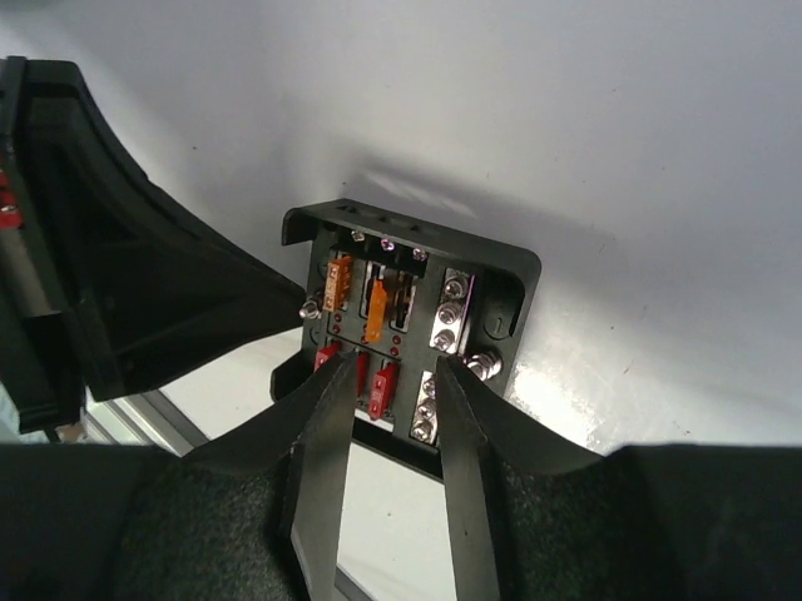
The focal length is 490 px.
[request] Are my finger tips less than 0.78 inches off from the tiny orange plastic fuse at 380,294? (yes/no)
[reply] No
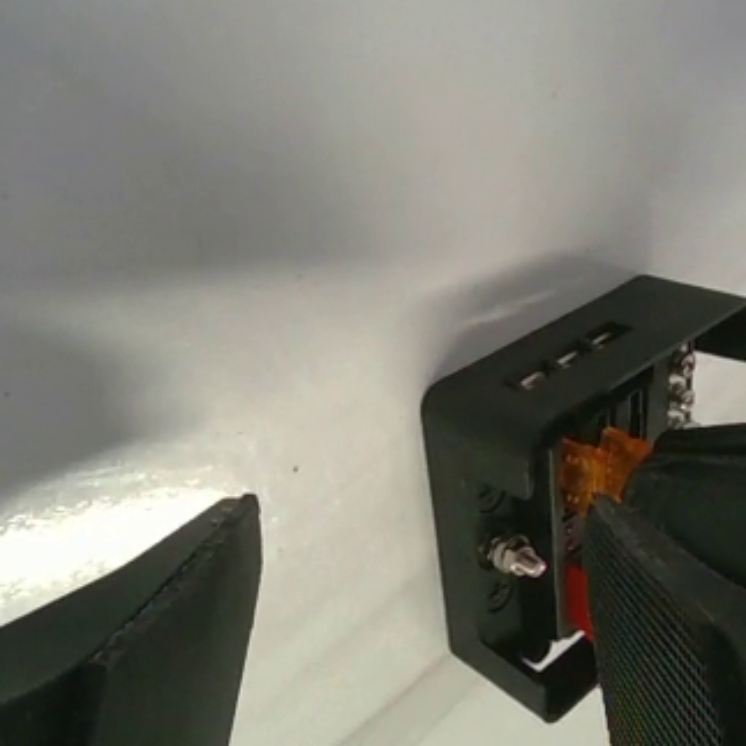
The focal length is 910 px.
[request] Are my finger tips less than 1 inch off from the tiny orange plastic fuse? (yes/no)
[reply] No
